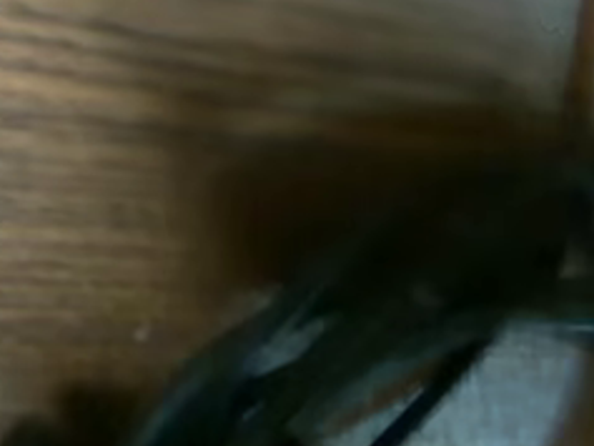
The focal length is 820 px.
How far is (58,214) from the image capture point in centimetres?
9.3

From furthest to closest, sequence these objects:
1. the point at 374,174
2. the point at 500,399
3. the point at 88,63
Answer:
1. the point at 500,399
2. the point at 374,174
3. the point at 88,63

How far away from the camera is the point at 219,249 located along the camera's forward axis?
0.104 m

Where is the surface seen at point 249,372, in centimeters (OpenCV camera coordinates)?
(-0.7, 1.9, 10.8)

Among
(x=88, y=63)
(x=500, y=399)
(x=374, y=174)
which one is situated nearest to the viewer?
(x=88, y=63)

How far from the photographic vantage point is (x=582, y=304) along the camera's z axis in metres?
0.123

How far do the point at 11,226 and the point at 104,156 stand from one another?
0.014 metres

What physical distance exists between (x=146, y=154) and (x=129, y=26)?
15 millimetres

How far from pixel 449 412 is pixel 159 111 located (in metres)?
0.067

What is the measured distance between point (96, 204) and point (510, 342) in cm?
6.8

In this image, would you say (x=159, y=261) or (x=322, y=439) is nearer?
(x=159, y=261)

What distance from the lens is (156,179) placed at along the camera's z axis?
0.317ft

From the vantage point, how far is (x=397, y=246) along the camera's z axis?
0.112 m

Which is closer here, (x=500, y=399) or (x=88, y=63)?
(x=88, y=63)

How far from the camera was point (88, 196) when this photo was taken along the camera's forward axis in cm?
9.4

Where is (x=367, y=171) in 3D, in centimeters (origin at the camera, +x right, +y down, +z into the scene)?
(0.9, -0.7, 10.9)

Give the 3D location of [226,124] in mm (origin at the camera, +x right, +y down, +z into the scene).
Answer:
(-9, -12, 98)

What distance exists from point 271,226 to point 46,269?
0.029m

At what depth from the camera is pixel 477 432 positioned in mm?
134

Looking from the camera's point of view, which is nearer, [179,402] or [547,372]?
[179,402]

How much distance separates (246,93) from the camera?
0.097m

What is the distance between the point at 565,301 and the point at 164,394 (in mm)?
58

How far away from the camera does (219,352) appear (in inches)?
4.25
